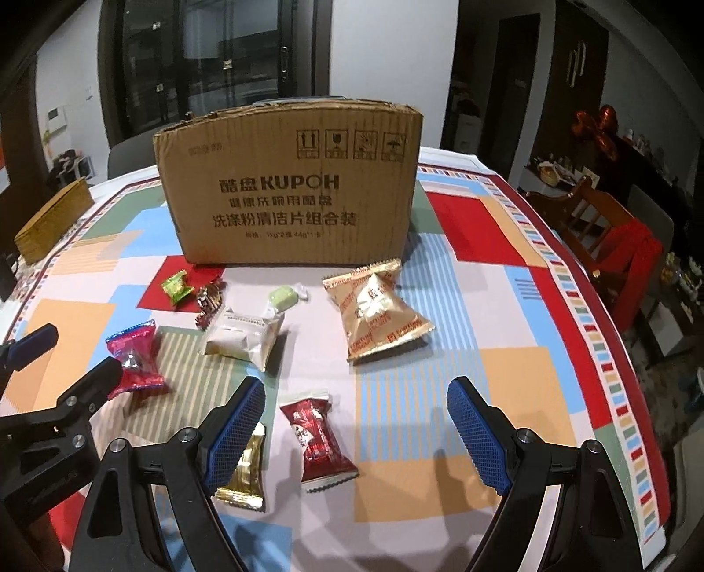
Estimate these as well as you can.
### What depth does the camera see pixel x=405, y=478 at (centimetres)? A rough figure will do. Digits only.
14

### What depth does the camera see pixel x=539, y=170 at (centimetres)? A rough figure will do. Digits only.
167

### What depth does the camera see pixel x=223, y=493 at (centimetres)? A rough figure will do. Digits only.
13

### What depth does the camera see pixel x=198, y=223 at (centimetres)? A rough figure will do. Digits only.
22

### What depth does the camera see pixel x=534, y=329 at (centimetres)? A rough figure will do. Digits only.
23

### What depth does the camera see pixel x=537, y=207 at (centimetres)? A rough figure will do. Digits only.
61

